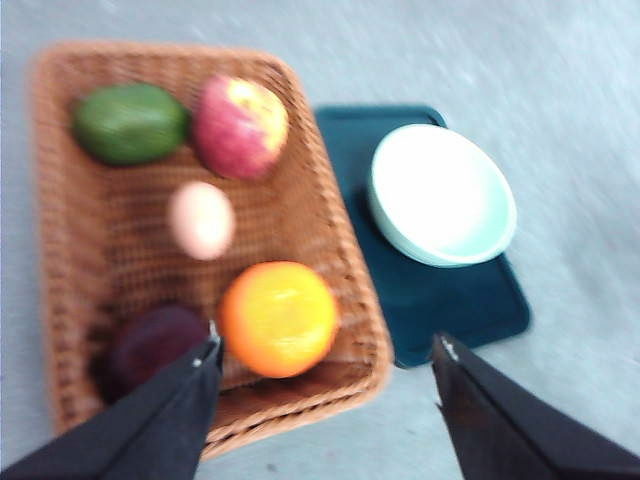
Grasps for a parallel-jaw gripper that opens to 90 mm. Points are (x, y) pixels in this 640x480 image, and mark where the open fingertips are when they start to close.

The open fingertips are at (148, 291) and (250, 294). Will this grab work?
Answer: No

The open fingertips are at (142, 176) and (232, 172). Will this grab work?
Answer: No

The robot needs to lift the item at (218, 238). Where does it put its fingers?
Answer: [[154, 235], [240, 225]]

